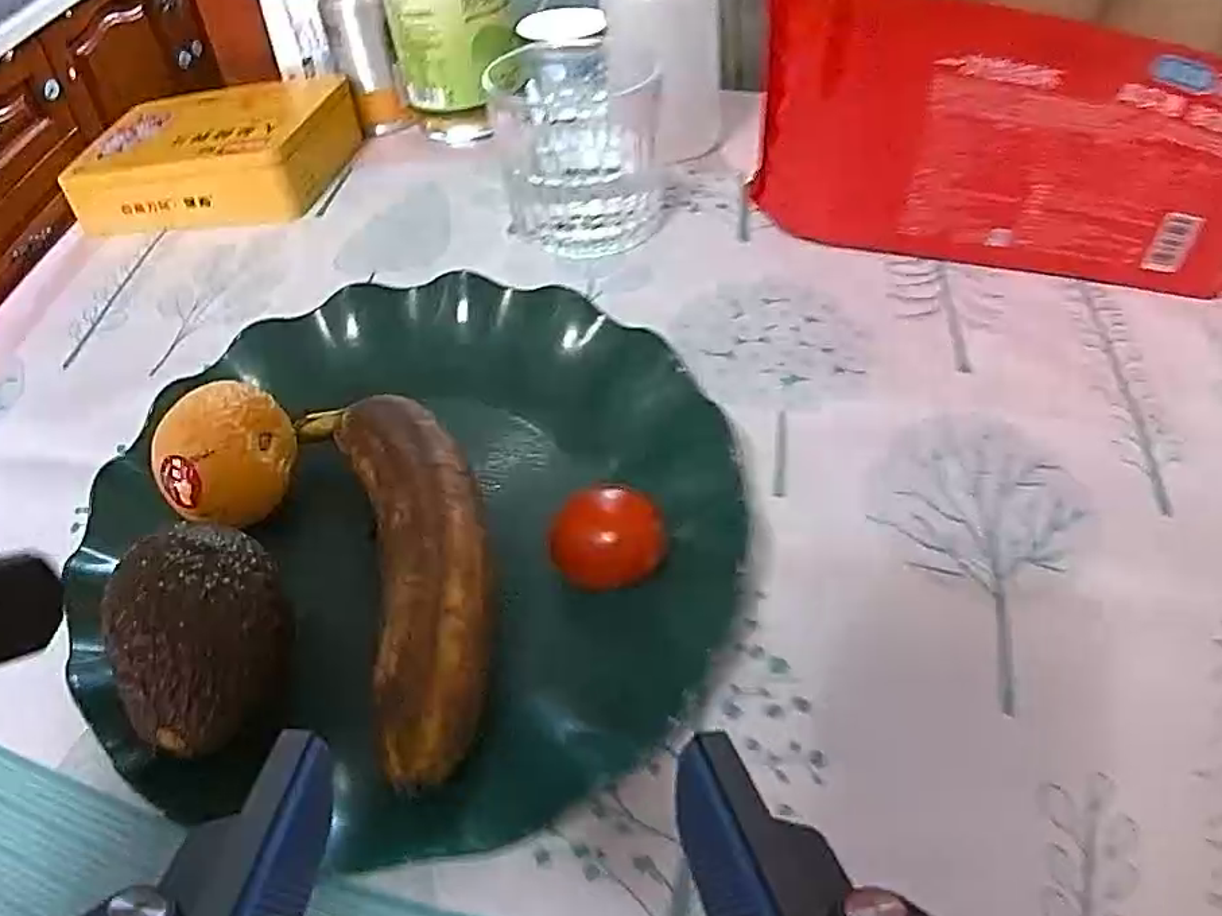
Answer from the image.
With the gripper opened to 6 centimeters, will the tomato at x=608, y=535 fit between the fingers? Format: JSON
=> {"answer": true}
How far apart, point to point, are the rough dark fruit at x=197, y=614 and the brown banana at x=414, y=474? Answer in centimeters. Format: JSON
=> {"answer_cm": 8.1}
Report the depth value at the rough dark fruit at x=197, y=614. Answer in centimeters. Format: JSON
=> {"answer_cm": 22.0}
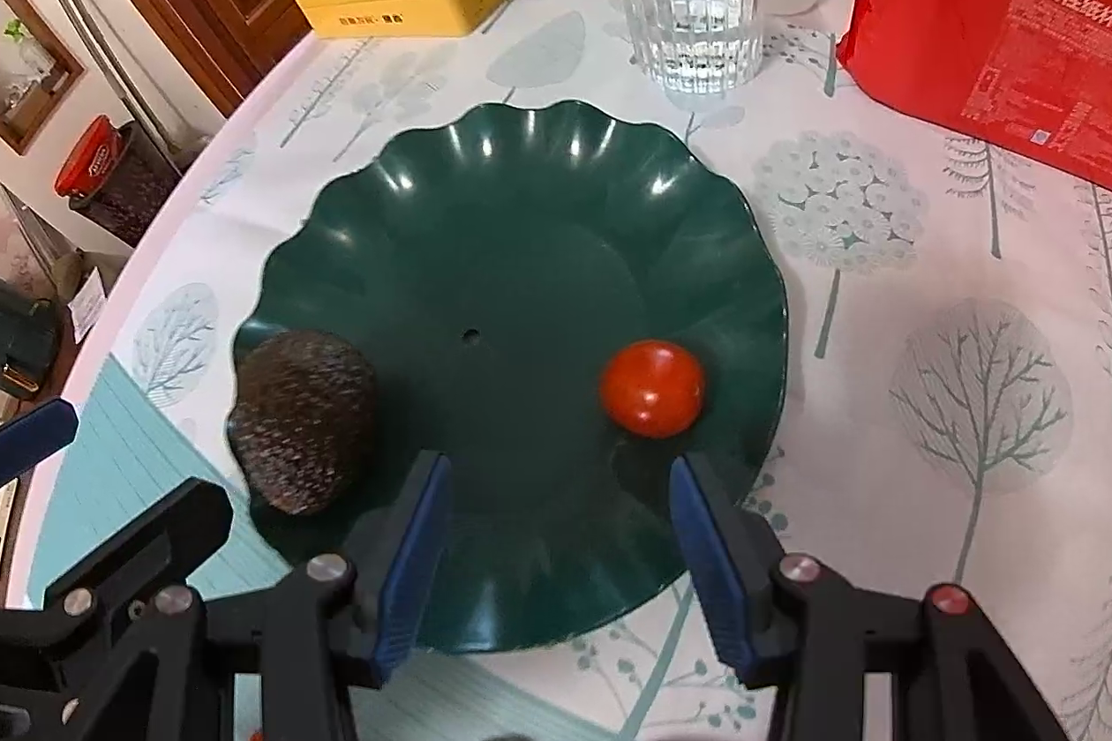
With the gripper opened to 7 centimeters, will the cherry tomato at x=654, y=383 fit between the fingers? Format: JSON
=> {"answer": true}
How far apart, point to point, are the rough dark fruit at x=301, y=426 and the cherry tomato at x=654, y=383? Answer in centimeters. Format: JSON
=> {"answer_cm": 12.1}
Report the depth value at the rough dark fruit at x=301, y=426. Answer in centimeters. Format: JSON
=> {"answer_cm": 16.8}
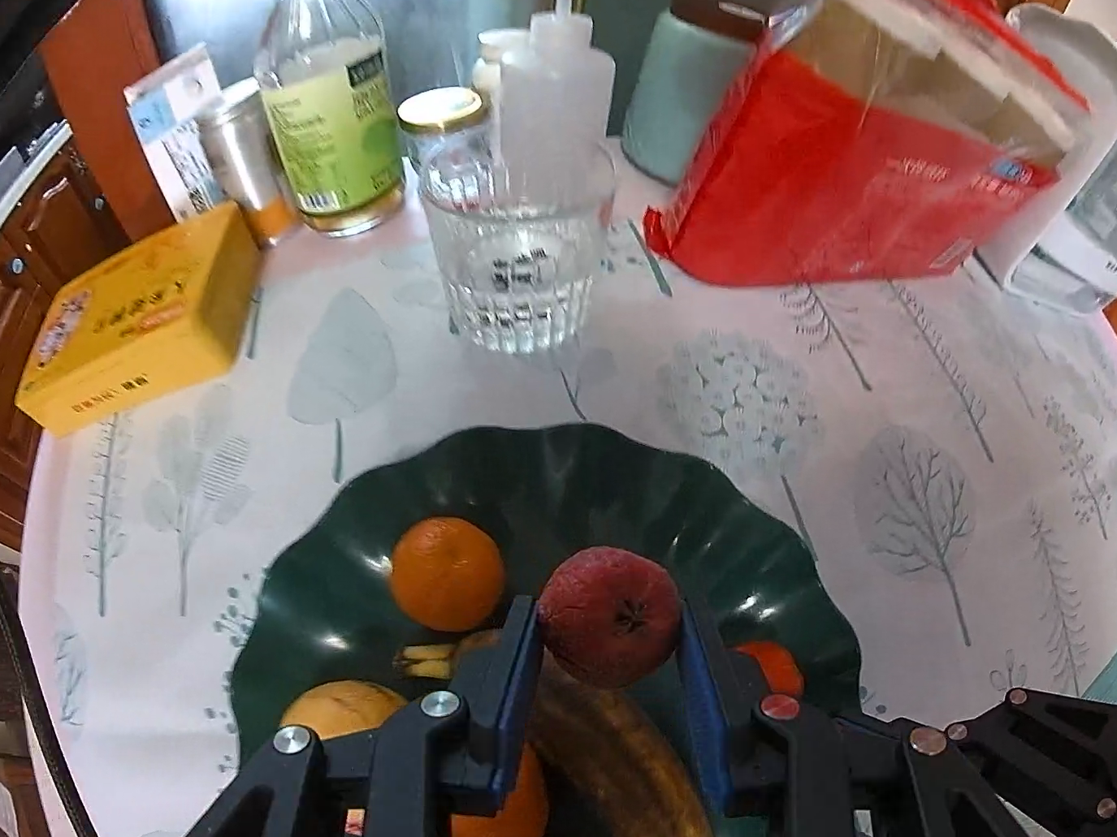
With the gripper opened to 2.4 centimeters, will the small orange fruit at x=448, y=571 fit between the fingers? Format: JSON
=> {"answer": false}
How far apart, point to point, are the small orange fruit at x=448, y=571 and the dark green scalloped plate at x=556, y=490? Answer in centimeters. Format: JSON
=> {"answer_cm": 5.4}
Report the depth value at the small orange fruit at x=448, y=571. Answer in centimeters. Format: JSON
=> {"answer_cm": 15.7}
